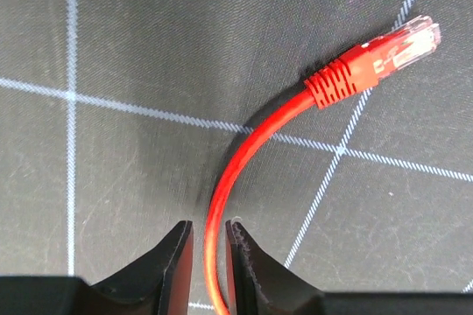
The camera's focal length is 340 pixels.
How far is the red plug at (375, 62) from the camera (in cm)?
11.3
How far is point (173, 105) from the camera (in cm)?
13.2
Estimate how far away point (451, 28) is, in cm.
11.7
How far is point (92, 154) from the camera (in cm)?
14.3
